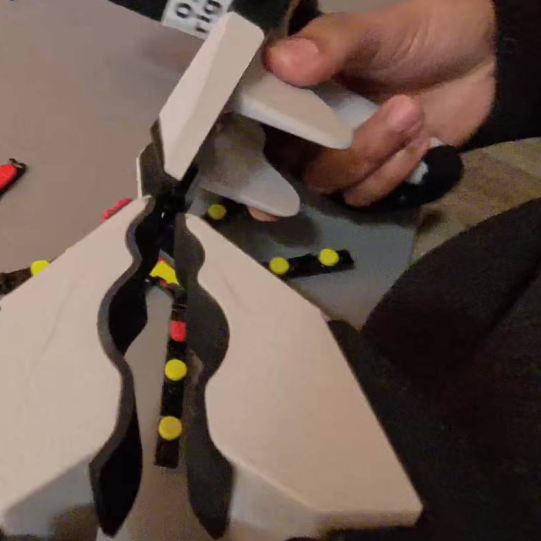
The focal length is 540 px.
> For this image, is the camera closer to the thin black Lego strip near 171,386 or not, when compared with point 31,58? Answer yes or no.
Yes
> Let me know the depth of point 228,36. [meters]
0.168 m
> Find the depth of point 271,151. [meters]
0.248 m
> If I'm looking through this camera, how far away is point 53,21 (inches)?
12.8 in
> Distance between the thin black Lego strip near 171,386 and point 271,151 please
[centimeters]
11.3 cm
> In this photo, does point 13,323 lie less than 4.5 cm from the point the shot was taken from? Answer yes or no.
No
